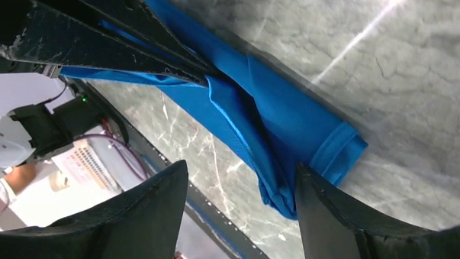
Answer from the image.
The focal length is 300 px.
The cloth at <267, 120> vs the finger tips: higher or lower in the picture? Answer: higher
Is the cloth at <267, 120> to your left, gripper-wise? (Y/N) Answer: N
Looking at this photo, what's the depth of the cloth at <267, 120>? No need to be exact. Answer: about 16cm
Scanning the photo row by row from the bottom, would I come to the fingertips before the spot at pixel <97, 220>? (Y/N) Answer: N
